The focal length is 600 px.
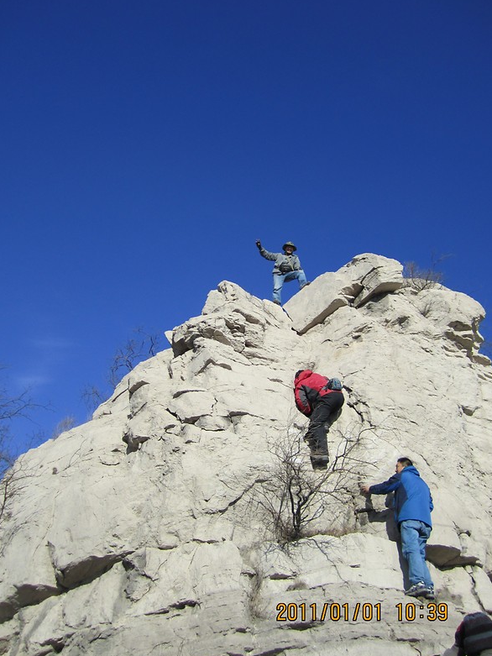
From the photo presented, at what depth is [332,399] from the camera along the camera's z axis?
26.9 feet

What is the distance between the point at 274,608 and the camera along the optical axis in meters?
6.00

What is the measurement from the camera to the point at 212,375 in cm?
898

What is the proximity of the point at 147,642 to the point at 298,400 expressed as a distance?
12.0ft

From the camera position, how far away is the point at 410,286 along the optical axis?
37.7 ft

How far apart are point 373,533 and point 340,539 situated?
421 millimetres

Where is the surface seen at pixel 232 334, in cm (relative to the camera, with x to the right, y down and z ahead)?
(-23, 11, 999)

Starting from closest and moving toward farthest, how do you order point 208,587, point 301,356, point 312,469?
point 208,587
point 312,469
point 301,356

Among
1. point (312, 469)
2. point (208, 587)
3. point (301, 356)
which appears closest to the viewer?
point (208, 587)

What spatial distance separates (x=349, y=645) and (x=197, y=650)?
1.43 m

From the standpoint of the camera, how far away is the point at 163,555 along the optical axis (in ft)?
22.3

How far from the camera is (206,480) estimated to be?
7383mm

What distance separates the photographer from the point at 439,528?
6.85m

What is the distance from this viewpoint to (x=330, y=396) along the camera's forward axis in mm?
8239

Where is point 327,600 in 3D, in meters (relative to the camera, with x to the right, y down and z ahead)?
(0.80, 2.68, 5.92)

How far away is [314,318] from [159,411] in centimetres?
397

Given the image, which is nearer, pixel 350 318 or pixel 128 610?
pixel 128 610

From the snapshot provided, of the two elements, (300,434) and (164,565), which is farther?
(300,434)

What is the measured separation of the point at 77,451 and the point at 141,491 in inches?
65.5

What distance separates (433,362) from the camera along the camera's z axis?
9.58 metres

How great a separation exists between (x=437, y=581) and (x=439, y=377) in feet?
11.7

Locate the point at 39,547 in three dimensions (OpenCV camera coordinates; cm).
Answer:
(-250, 266, 735)
